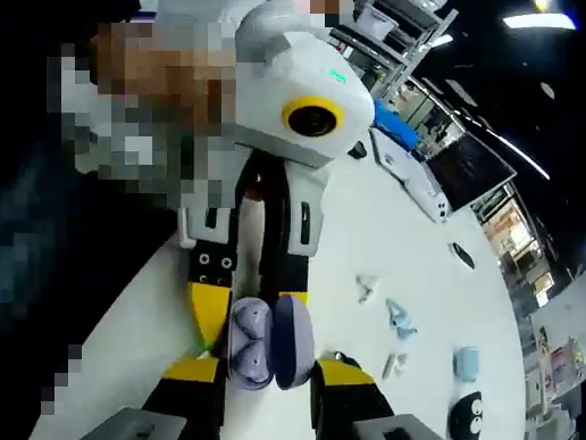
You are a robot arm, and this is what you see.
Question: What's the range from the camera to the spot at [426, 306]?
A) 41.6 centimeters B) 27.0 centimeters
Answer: B

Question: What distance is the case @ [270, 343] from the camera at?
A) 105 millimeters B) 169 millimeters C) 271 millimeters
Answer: A

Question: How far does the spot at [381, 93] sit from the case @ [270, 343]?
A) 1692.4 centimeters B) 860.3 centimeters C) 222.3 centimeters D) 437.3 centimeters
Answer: C

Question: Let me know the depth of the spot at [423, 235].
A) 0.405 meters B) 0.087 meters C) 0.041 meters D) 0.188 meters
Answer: A

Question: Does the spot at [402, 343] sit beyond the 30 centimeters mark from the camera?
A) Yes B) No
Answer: B

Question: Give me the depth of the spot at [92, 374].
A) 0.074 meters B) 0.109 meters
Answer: A

